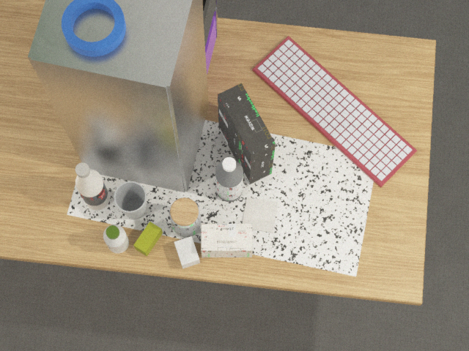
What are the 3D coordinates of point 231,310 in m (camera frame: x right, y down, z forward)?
(-0.011, 0.432, 2.923)

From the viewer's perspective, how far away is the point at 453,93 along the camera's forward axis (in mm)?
3146

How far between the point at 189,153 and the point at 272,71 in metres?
0.351

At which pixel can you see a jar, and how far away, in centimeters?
(185,217), 205.9 centimeters

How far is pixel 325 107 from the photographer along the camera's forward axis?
225.0 cm

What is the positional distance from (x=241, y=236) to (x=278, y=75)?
1.437 ft

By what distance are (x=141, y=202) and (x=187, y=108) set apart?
38.9cm

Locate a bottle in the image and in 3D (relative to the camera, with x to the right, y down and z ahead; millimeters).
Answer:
[116, 238], at (-267, 143, 2064)

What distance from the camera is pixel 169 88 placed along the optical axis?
1583 millimetres

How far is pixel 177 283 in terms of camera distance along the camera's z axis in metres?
2.949

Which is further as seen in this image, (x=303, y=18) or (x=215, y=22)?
(x=303, y=18)

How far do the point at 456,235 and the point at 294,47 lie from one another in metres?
1.047

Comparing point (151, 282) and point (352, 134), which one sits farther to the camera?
point (151, 282)

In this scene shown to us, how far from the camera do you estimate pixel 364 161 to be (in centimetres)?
220.5

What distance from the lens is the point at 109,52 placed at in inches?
62.71

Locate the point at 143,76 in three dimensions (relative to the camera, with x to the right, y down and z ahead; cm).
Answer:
(-15.8, -17.2, 158.1)

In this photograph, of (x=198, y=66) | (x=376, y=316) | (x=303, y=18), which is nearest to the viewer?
(x=198, y=66)

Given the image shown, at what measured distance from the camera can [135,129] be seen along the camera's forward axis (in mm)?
1829

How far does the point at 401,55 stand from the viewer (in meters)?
2.307
